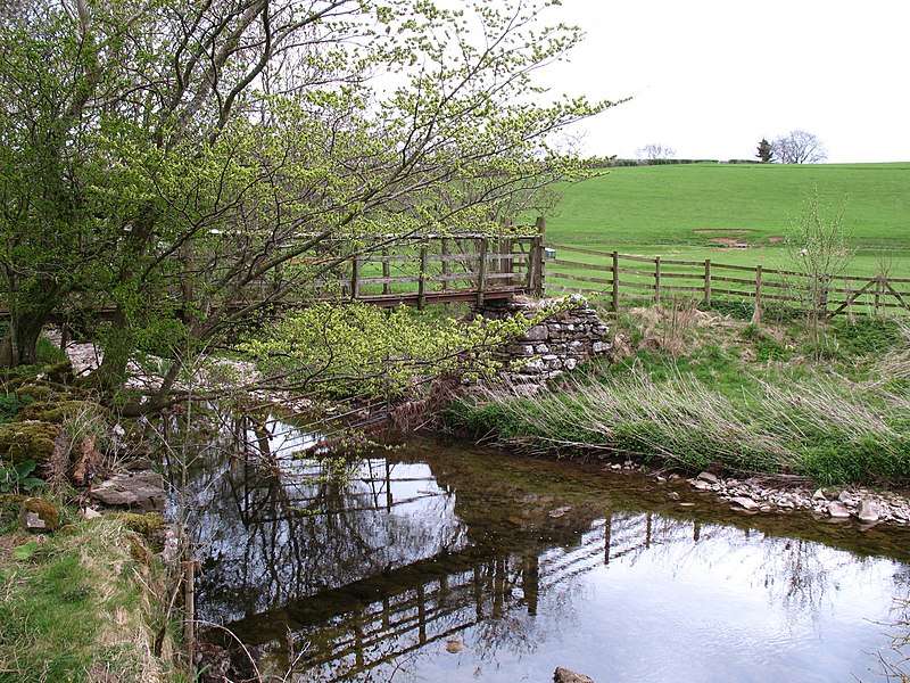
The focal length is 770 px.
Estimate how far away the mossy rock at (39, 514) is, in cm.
607.8
